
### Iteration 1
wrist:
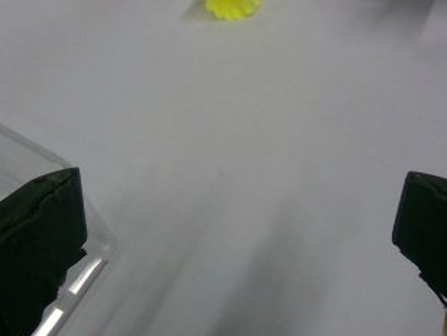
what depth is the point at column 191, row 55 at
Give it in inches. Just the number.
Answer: 10.9
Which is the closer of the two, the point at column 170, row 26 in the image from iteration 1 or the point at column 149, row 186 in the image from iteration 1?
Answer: point at column 149, row 186 in the image from iteration 1

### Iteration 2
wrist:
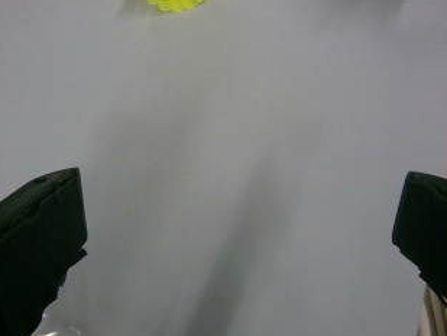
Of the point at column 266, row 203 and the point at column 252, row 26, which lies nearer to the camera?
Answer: point at column 266, row 203
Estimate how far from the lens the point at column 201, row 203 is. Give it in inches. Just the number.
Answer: 8.0
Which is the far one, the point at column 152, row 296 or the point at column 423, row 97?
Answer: point at column 423, row 97
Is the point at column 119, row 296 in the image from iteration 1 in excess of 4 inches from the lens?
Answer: yes
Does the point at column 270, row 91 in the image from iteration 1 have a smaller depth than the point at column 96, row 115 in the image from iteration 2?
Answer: no
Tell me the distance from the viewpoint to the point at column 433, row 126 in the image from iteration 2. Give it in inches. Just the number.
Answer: 9.2
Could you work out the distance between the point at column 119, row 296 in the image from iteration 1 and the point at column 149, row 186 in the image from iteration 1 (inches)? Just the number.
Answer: 2.7
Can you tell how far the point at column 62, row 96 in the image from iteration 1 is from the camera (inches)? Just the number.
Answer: 9.7
